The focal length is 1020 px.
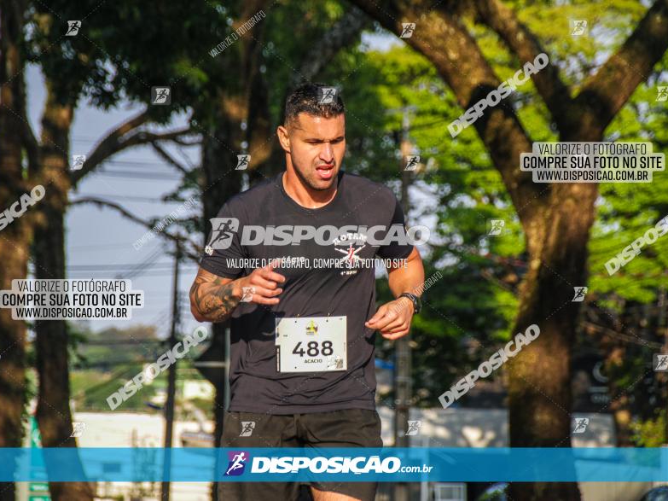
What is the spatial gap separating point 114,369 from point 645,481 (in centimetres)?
2791

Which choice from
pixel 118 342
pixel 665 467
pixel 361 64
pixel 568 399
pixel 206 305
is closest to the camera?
pixel 206 305

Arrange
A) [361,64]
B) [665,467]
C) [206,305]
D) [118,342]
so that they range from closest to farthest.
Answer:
[206,305]
[665,467]
[361,64]
[118,342]

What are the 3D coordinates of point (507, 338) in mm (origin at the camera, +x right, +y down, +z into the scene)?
(4318, 2191, 25434)

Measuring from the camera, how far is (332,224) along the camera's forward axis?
4762 millimetres

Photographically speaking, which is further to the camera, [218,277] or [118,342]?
[118,342]

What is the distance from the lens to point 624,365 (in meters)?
26.4

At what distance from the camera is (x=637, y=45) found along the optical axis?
9.33 metres

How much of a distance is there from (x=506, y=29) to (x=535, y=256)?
239 cm

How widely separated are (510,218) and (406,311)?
2089 cm

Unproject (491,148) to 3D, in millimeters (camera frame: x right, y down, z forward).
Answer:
(1475, -957, 9533)

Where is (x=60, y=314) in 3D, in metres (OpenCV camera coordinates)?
(-2.84, 0.67, 10.59)

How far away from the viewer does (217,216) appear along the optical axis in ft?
15.9

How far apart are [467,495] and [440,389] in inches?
114

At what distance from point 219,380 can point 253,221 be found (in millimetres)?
6433

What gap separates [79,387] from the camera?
4421 centimetres

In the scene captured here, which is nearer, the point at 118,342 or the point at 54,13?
the point at 54,13

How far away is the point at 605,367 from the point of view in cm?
2725

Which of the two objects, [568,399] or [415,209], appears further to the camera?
[415,209]

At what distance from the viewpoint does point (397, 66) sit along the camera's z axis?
2654 centimetres

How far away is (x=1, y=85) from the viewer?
42.6ft

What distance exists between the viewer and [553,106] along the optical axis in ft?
31.3

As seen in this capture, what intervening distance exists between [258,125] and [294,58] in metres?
7.53
